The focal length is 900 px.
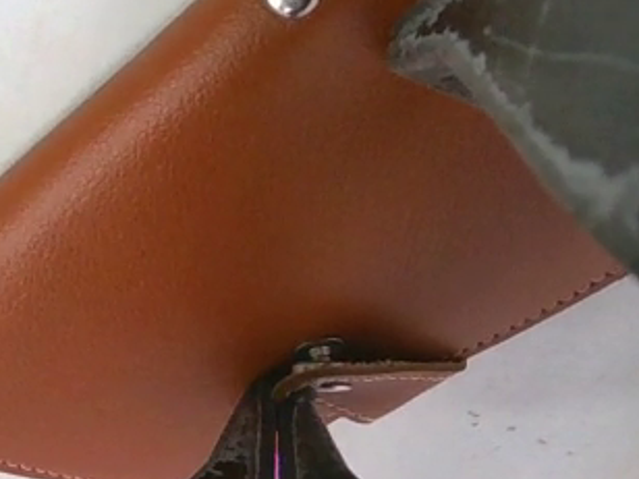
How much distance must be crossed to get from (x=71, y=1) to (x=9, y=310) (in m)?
0.043

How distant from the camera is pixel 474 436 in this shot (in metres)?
0.217

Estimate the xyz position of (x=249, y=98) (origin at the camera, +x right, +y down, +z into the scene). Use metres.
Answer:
(-0.008, -0.016, 0.105)

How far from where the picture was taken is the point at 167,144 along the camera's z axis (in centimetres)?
10.7

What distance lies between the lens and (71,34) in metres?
0.106

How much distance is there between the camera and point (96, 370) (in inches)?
5.22

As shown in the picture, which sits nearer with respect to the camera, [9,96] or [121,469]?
[9,96]

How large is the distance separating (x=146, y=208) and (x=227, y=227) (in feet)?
0.037

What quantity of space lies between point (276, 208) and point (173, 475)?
6.6 cm

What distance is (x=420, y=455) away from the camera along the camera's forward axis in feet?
0.713

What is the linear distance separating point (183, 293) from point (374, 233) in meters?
0.028

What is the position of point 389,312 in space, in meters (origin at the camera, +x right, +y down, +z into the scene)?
(0.011, 0.011, 0.139)

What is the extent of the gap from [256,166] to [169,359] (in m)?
0.039

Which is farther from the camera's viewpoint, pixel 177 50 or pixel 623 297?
pixel 623 297

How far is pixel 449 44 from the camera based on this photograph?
77 mm

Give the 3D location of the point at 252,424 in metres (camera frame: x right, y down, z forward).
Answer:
(-0.009, 0.025, 0.119)

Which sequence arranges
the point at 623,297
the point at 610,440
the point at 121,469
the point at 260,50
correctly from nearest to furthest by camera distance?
the point at 260,50 → the point at 121,469 → the point at 623,297 → the point at 610,440

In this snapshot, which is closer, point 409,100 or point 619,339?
point 409,100

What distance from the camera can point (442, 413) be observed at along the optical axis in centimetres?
20.3

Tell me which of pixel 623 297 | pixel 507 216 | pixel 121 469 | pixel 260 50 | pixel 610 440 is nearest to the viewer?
pixel 260 50

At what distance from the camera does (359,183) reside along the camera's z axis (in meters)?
0.118

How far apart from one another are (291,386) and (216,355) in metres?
0.012

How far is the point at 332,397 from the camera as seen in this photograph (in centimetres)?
14.8
